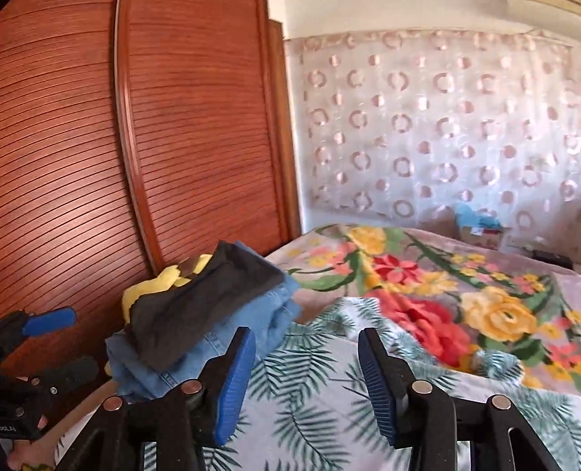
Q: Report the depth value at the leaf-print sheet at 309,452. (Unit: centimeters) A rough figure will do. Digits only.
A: 22
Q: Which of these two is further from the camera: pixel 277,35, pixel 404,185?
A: pixel 404,185
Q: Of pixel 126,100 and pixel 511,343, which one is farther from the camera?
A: pixel 126,100
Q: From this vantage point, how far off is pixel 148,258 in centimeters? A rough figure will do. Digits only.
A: 88
